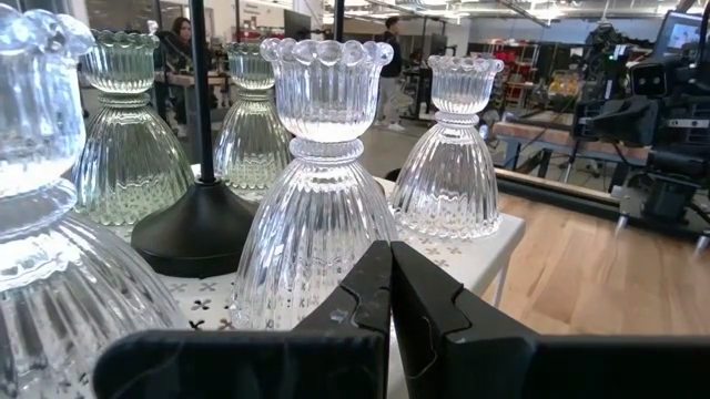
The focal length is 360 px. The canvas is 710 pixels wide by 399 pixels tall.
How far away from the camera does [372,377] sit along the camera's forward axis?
0.037m

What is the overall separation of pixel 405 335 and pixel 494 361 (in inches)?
1.72

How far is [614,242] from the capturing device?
0.504 meters

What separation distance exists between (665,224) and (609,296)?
283mm

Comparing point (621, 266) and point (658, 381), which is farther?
point (621, 266)

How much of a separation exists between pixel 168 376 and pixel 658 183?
776 millimetres

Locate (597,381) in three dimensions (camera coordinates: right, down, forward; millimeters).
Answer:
(25, 18, 36)

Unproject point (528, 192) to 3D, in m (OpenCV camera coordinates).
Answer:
(0.306, -0.018, 0.640)

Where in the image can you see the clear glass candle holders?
(327,200)

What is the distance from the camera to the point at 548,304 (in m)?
0.369

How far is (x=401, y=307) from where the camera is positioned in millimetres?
88

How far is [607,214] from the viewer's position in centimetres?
58.4

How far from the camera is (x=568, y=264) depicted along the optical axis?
44.2 cm

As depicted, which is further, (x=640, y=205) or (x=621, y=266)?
(x=640, y=205)

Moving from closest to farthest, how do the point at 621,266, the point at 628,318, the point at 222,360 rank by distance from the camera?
the point at 222,360 < the point at 628,318 < the point at 621,266

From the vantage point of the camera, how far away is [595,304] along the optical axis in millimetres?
374

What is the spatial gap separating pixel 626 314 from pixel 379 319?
1.357ft

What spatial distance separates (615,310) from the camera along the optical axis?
1.195 ft
